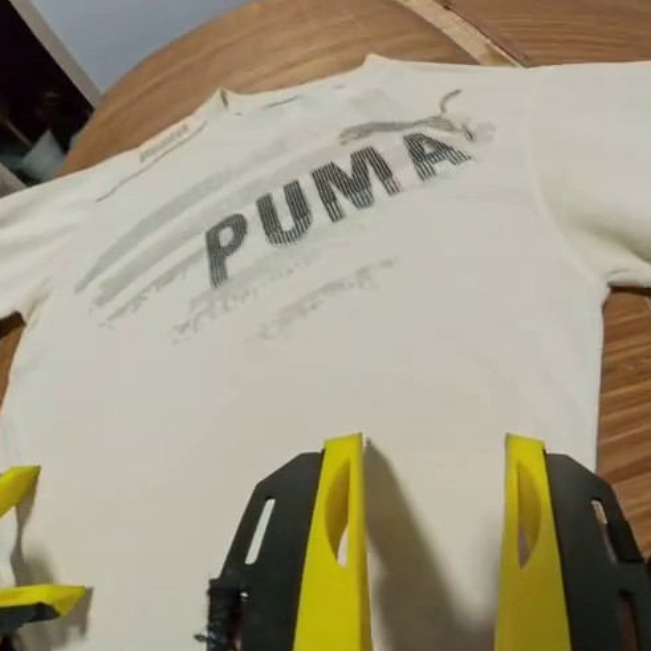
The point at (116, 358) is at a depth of 32 centimeters.
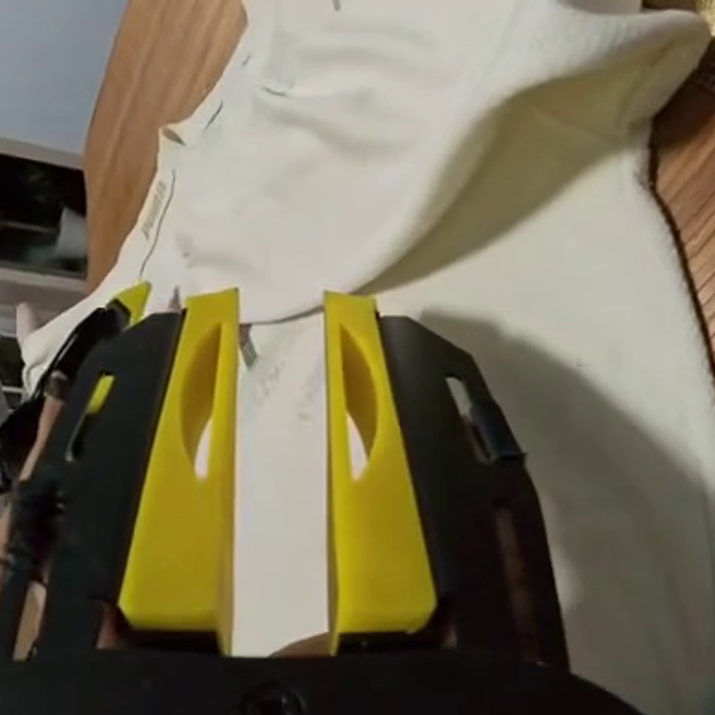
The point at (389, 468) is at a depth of 8 centimeters.
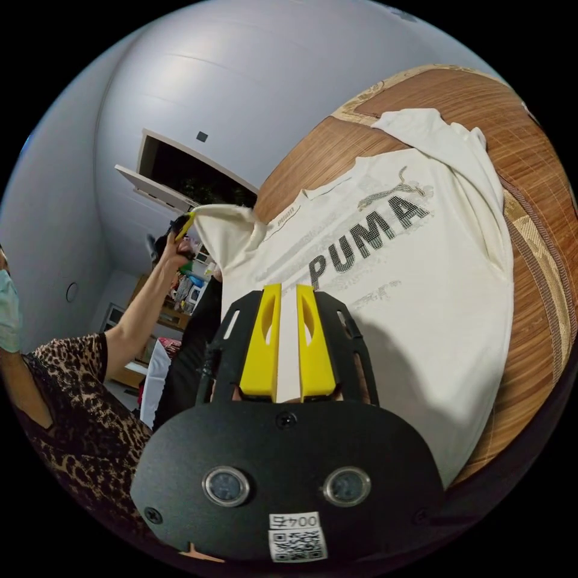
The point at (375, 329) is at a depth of 18 centimeters.
